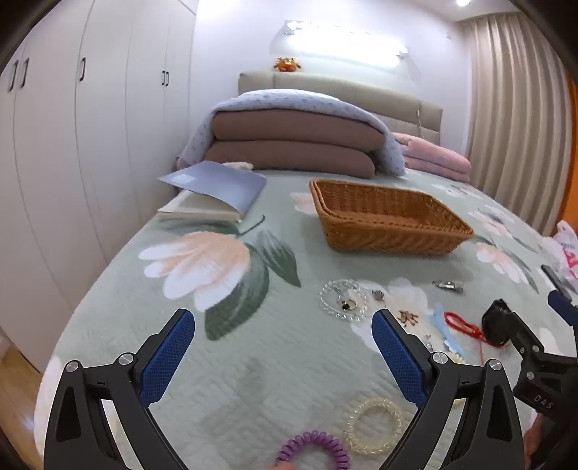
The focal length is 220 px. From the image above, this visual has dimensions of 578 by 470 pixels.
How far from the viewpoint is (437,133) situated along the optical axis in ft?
5.102

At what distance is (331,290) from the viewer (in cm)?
25.1

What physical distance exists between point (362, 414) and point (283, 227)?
30.3 centimetres

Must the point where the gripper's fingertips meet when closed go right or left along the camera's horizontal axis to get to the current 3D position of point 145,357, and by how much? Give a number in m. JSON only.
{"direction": "left", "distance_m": 0.052}

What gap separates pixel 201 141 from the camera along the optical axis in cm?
67.6

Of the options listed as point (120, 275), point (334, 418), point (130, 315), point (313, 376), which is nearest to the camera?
point (334, 418)

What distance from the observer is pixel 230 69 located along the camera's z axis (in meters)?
1.474

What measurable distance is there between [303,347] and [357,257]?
0.561 ft

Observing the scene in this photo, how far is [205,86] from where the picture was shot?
1548mm

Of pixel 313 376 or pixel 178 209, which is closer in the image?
pixel 313 376

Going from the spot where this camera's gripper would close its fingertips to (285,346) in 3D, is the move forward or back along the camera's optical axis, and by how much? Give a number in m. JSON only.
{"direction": "forward", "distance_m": 0.055}

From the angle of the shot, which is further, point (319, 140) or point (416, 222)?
point (319, 140)

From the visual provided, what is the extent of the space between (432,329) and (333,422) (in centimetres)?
15.3

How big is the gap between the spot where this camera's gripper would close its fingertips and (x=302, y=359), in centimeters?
7.8

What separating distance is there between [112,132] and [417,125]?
2.298m

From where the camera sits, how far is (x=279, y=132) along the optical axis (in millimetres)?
677

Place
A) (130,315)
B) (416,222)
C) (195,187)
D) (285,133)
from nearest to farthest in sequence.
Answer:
(130,315), (195,187), (416,222), (285,133)

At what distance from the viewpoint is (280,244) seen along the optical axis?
1.081 ft

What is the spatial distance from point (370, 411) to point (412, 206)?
0.425 m

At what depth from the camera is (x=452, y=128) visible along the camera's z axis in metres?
1.618

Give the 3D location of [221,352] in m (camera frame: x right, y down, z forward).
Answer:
(-0.055, 0.092, 0.175)

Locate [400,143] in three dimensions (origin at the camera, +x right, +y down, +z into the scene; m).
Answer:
(0.809, -0.725, 1.281)

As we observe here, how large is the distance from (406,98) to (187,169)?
1.988m

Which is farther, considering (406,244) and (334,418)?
(406,244)

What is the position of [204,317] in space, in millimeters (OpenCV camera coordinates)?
(-81, 71, 206)

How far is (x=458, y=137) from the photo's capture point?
1659mm

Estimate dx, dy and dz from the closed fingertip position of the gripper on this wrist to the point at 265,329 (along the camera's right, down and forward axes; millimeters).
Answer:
(-18, 43, 71)
